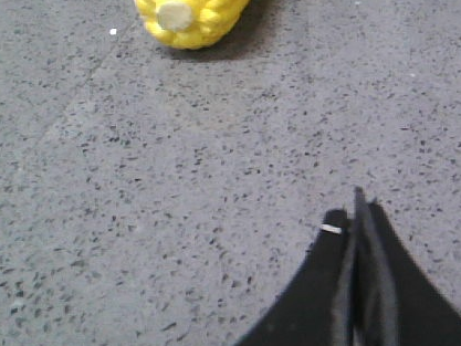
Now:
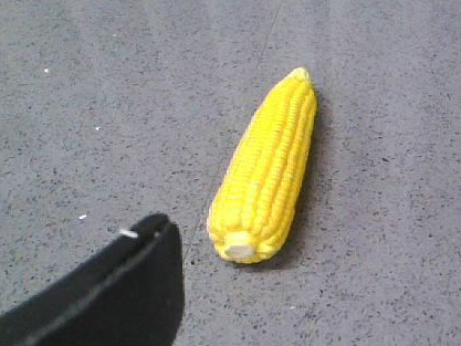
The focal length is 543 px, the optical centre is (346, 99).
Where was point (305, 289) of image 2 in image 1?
[262, 74]
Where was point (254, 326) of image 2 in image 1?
[193, 105]
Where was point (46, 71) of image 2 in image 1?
out of view
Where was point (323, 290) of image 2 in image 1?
[285, 75]
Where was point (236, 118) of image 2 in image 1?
out of view
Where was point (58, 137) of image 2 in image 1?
out of view
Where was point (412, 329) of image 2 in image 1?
[400, 104]
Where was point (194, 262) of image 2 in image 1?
[120, 55]
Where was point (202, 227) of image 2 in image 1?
[135, 29]
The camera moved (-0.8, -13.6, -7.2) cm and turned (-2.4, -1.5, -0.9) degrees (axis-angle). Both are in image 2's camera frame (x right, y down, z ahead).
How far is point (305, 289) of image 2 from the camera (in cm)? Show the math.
Same point in image 1: (262, 74)
Lens distortion: small
Corrected for the turn = (262, 74) rotated by (2.4, 1.5, 0.9) degrees = (277, 50)
Disparity in y = 50 - 289 = -239 px
Pixels from centre = 50 - 99 = -49 px
Depth = (focal length * move down - pixels from centre * move ahead) / disparity = (543 * (-13.6) - (-49) * (-7.2)) / (-239) = (-7384.8 - 352.8) / (-239) = -7737.6 / (-239) = 32.4 cm
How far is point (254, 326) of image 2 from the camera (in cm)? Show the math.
Same point in image 1: (193, 105)
Lens distortion: small
Corrected for the turn = (193, 105) rotated by (2.4, 1.5, 0.9) degrees = (208, 80)
Disparity in y = 80 - 326 = -246 px
Pixels from centre = 80 - 99 = -19 px
Depth = (focal length * move down - pixels from centre * move ahead) / disparity = (543 * (-13.6) - (-19) * (-7.2)) / (-246) = (-7384.8 - 136.8) / (-246) = -7521.6 / (-246) = 30.6 cm
